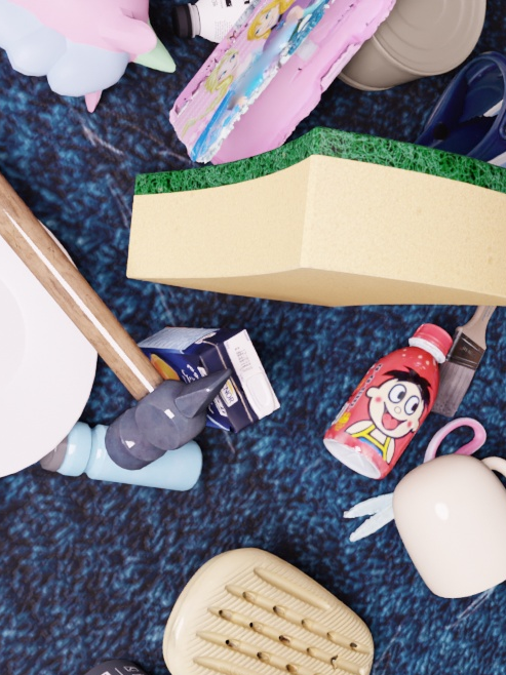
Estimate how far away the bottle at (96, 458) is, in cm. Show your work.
Opposite edges: (54, 449), (201, 470)
Actual size ≈ 11.0 cm
Apparent size = √((201 - 54)² + (470 - 449)²) = 148 px
Focal length ≈ 940 px
Distance = focal length · actual size / apparent size = 940 · 11.0 / 148 = 69.9 cm
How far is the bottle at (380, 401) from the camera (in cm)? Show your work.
Opposite edges: (441, 327), (348, 468)
Actual size ≈ 14.2 cm
Apparent size = √((441 - 348)² + (468 - 327)²) = 169 px
Distance = focal length · actual size / apparent size = 940 · 14.2 / 169 = 79.0 cm
